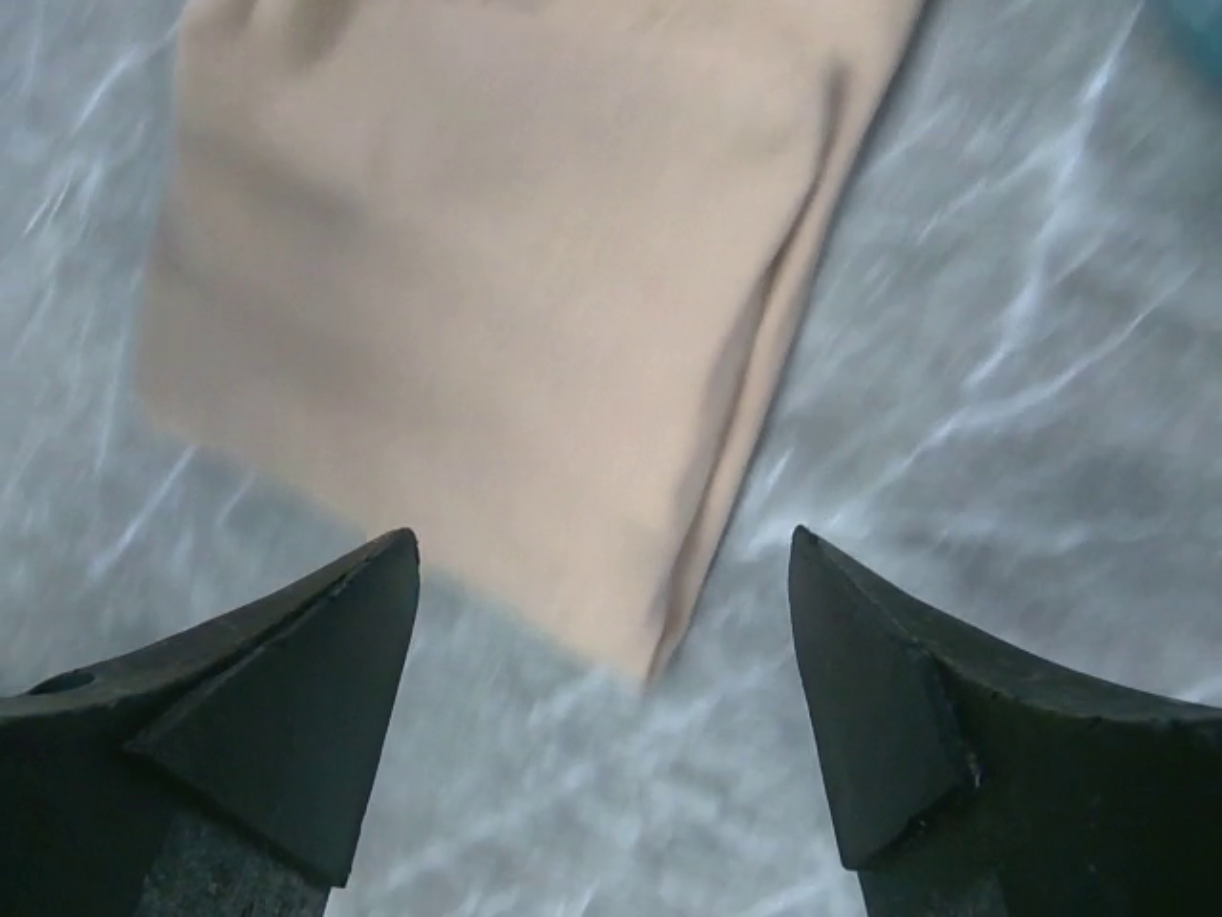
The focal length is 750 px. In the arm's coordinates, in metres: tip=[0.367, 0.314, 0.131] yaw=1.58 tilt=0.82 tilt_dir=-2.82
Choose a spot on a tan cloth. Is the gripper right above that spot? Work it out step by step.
Tan cloth: pixel (485, 253)
Going straight down, the gripper lands at: (711, 479)
Offset right in the image ≈ -0.085 m
Offset up in the image ≈ 0.078 m
Image right, in the arm's axes = (cos(yaw), sin(yaw)) = (cos(1.58), sin(1.58)) = (-0.009, 1.000)
Image up, in the arm's axes = (-sin(yaw), cos(yaw)) = (-1.000, -0.009)
Move = offset right × image right + offset up × image up = -0.085 × (-0.009, 1.000) + 0.078 × (-1.000, -0.009) = (-0.077, -0.086) m
Target = tip + move = (0.367, 0.314) + (-0.077, -0.086) = (0.290, 0.228) m
Length of the move = √((-0.077)² + (-0.086)²) = 0.115 m
Lined up (within 0.02 m)? 0.115 ≥ 0.02, so no
